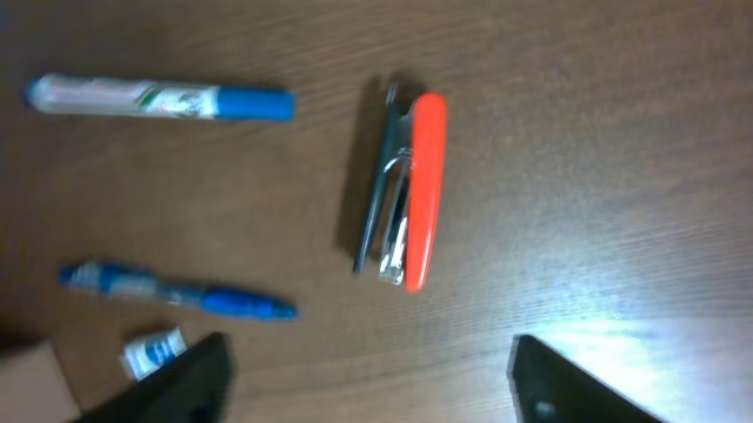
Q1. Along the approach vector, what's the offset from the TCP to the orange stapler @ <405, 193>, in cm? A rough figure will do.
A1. Looks like 12 cm.

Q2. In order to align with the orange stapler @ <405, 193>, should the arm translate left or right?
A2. Right, that's it.

